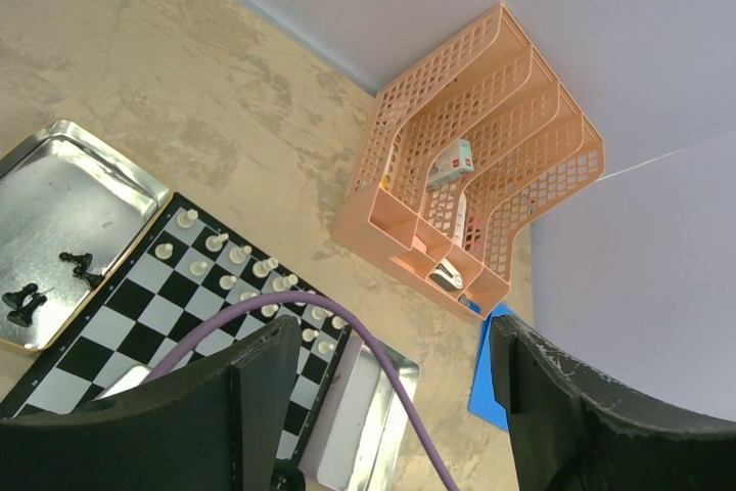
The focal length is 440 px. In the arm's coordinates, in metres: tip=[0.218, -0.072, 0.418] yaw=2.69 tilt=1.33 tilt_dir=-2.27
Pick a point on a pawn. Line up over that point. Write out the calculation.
Pawn: at (14, 299)
Where the gripper would land: (111, 392)
Offset right in the picture ≈ -0.090 m
Offset up in the picture ≈ 0.071 m
Picture right, in the arm's axes = (cos(yaw), sin(yaw)) = (cos(2.69), sin(2.69)) = (-0.900, 0.436)
Picture up, in the arm's axes = (-sin(yaw), cos(yaw)) = (-0.436, -0.900)
Move = offset right × picture right + offset up × picture up = -0.090 × (-0.900, 0.436) + 0.071 × (-0.436, -0.900) = (0.050, -0.103) m
Target = tip + move = (0.218, -0.072) + (0.050, -0.103) = (0.268, -0.175) m
Distance to move = √(0.050² + (-0.103)²) = 0.114 m
Lined up before moving (within 0.02 m)? 0.114 ≥ 0.02, so no
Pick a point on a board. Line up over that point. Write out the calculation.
Board: at (153, 302)
Where the gripper would land: (111, 392)
Offset right in the picture ≈ 0.013 m
Offset up in the picture ≈ 0.088 m
Picture right, in the arm's axes = (cos(yaw), sin(yaw)) = (cos(2.69), sin(2.69)) = (-0.900, 0.436)
Picture up, in the arm's axes = (-sin(yaw), cos(yaw)) = (-0.436, -0.900)
Move = offset right × picture right + offset up × picture up = 0.013 × (-0.900, 0.436) + 0.088 × (-0.436, -0.900) = (-0.050, -0.074) m
Target = tip + move = (0.218, -0.072) + (-0.050, -0.074) = (0.168, -0.146) m
Distance to move = √((-0.050)² + (-0.074)²) = 0.089 m
Lined up before moving (within 0.02 m)? 0.089 ≥ 0.02, so no
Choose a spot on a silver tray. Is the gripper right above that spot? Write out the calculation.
Silver tray: at (72, 199)
Where the gripper would land: (111, 392)
Offset right in the picture ≈ -0.076 m
Offset up in the picture ≈ 0.175 m
Picture right, in the arm's axes = (cos(yaw), sin(yaw)) = (cos(2.69), sin(2.69)) = (-0.900, 0.436)
Picture up, in the arm's axes = (-sin(yaw), cos(yaw)) = (-0.436, -0.900)
Move = offset right × picture right + offset up × picture up = -0.076 × (-0.900, 0.436) + 0.175 × (-0.436, -0.900) = (-0.008, -0.191) m
Target = tip + move = (0.218, -0.072) + (-0.008, -0.191) = (0.210, -0.263) m
Distance to move = √((-0.008)² + (-0.191)²) = 0.191 m
Lined up (within 0.02 m)? 0.191 ≥ 0.02, so no
